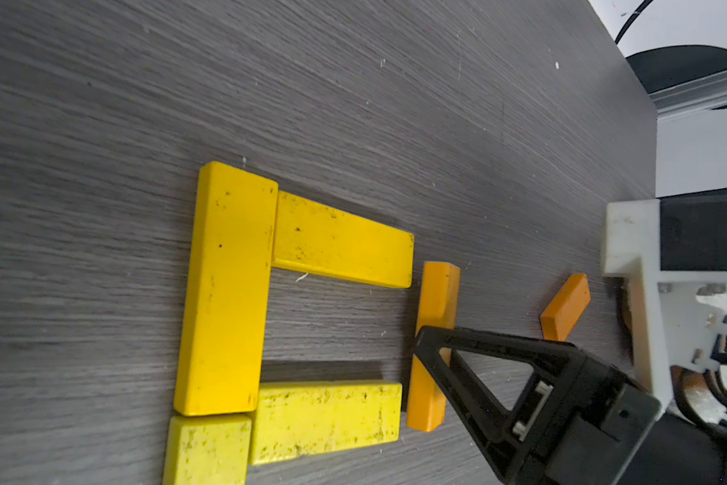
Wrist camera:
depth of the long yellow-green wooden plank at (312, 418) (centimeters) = 18
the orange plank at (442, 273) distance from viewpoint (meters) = 0.23
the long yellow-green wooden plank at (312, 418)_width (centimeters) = 3
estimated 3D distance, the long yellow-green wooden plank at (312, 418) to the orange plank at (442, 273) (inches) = 4
